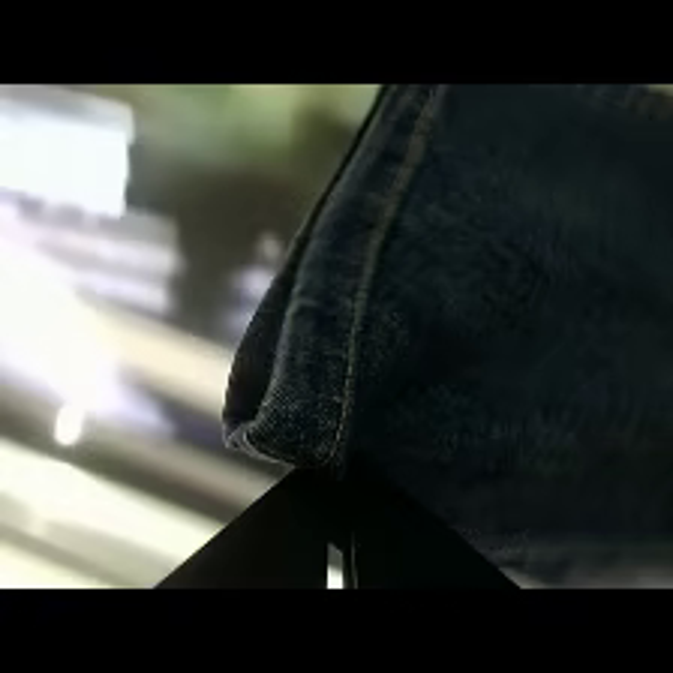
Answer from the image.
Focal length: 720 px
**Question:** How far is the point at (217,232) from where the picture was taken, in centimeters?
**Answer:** approximately 32.4 centimeters

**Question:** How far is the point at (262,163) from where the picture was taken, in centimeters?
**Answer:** approximately 31.3 centimeters

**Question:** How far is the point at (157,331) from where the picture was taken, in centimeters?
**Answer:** approximately 34.0 centimeters

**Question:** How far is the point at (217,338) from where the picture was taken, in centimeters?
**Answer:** approximately 33.3 centimeters

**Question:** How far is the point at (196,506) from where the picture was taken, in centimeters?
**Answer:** approximately 35.1 centimeters

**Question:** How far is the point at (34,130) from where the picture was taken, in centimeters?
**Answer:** approximately 33.4 centimeters

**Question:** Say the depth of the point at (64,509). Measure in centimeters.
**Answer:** approximately 37.1 centimeters

